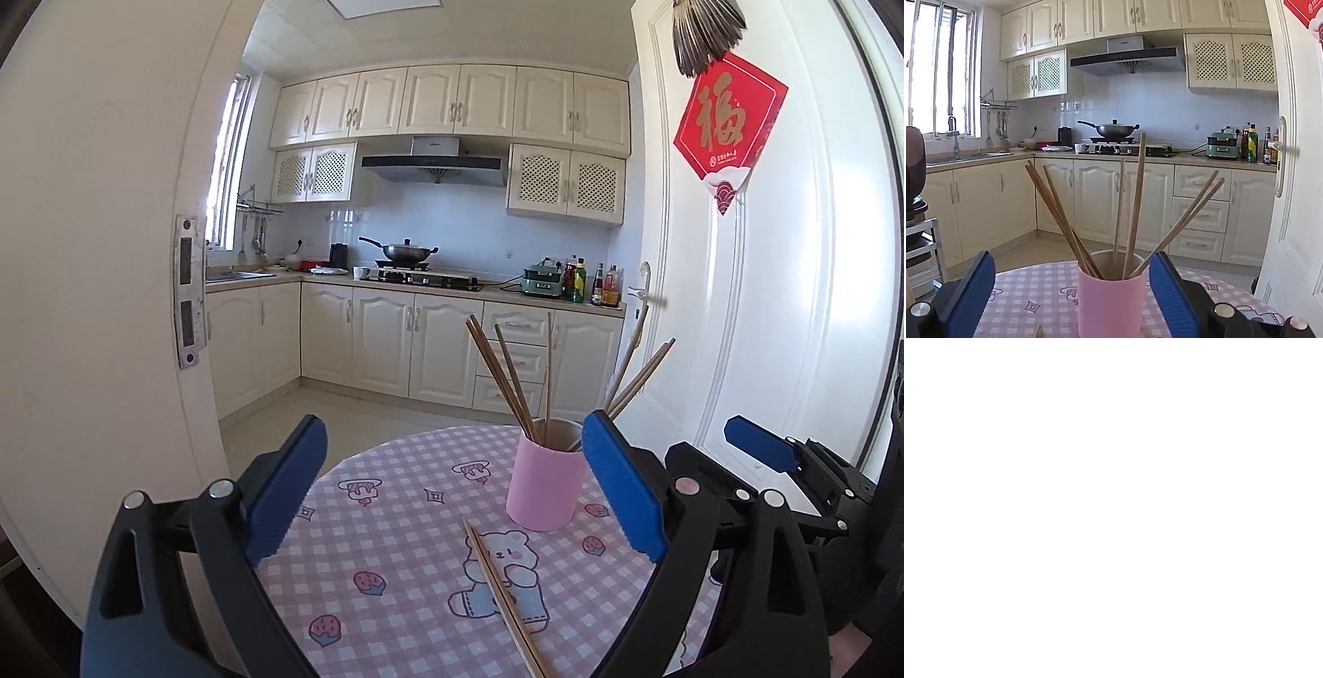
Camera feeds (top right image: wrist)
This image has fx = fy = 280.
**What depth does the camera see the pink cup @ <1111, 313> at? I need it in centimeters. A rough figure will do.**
27 cm

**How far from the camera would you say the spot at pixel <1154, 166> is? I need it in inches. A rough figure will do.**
76 in

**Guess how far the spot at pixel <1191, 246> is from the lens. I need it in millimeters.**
1882 mm

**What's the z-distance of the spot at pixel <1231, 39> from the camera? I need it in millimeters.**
1812 mm

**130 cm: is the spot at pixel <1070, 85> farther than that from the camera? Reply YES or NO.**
YES

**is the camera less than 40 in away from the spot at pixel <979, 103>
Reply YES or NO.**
NO

